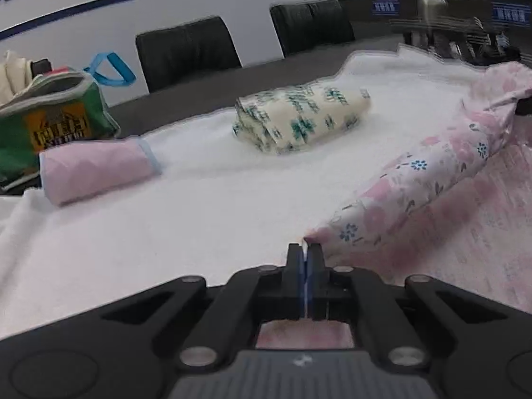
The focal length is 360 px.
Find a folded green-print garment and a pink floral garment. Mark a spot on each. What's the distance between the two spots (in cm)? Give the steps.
Folded green-print garment: at (304, 118), depth ≈ 47.2 cm
Pink floral garment: at (427, 176), depth ≈ 19.7 cm
Gap across the image ≈ 10.3 cm
Depth gap = 47.2 - 19.7 = 27.5 cm
Distance = √(gap across the image² + depth gap²) = √(10.3² + 27.5²) = 29.4 cm
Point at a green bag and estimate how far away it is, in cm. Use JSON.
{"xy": [50, 118], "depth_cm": 50.8}
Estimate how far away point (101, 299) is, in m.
0.25
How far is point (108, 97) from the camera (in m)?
2.19
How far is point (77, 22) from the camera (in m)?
1.90
